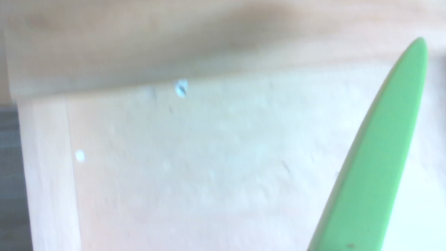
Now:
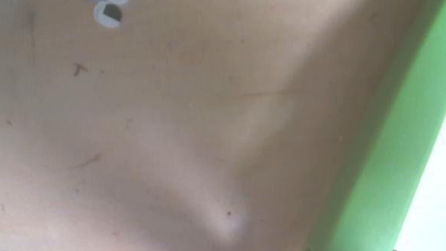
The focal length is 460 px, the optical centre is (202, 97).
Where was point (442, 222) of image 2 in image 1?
[300, 152]
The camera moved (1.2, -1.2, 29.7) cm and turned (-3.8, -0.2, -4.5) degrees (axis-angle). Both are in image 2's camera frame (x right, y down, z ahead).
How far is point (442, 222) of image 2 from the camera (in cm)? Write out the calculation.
In image 1: (300, 152)
Lens distortion: small
With the camera's turn undone = (300, 152) rotated by (3.8, 0.2, 4.5) degrees = (298, 129)
Parallax in x = 298 - 442 = -144 px
Pixels from centre = 298 - 202 = 96 px
Depth = (focal length * move right - pixels from centre * move ahead) / parallax = (460 * 1.2 - 96 * 29.7) / (-144) = (552 - 2851.2) / (-144) = -2299.2 / (-144) = 16.0 cm
